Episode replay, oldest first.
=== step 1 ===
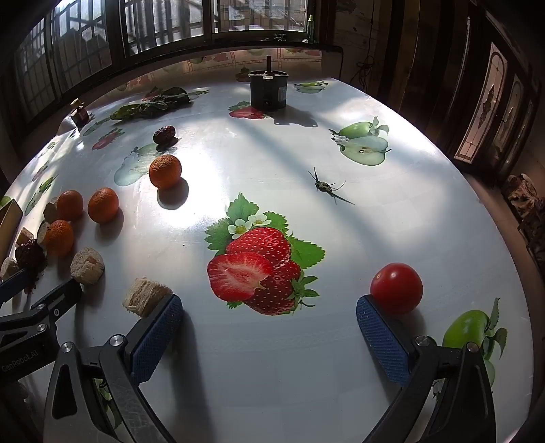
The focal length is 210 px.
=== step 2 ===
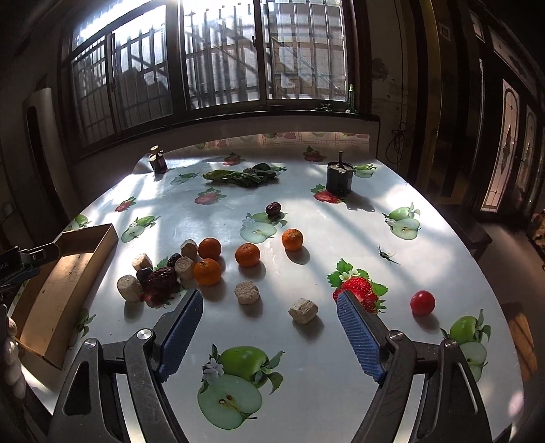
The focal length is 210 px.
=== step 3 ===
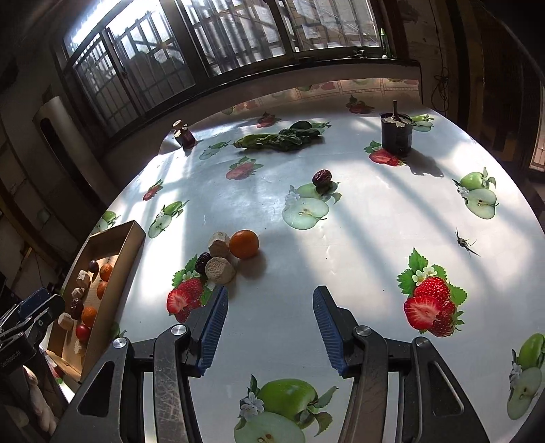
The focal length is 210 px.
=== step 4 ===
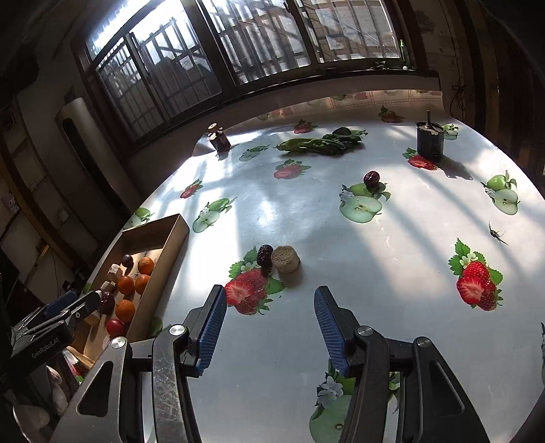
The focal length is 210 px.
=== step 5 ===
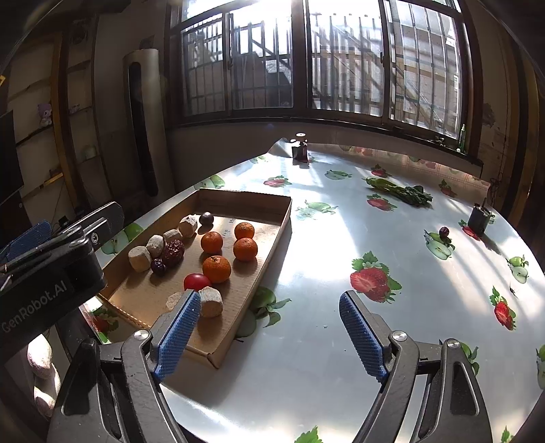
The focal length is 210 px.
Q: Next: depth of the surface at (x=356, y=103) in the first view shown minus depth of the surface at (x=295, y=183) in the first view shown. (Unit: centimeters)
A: 8.8
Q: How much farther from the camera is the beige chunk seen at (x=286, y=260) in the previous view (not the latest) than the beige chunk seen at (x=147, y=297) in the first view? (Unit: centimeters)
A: 13.0
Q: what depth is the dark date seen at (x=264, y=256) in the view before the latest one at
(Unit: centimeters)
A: 24.3
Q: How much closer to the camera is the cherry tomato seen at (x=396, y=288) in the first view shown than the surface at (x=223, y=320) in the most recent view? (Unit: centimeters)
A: 11.7
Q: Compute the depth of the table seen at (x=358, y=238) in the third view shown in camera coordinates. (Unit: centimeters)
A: 21.4
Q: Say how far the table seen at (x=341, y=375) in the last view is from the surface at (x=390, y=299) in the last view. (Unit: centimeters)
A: 11.9
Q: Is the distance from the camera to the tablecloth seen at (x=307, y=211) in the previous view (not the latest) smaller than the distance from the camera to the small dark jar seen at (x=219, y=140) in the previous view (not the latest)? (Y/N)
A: Y.
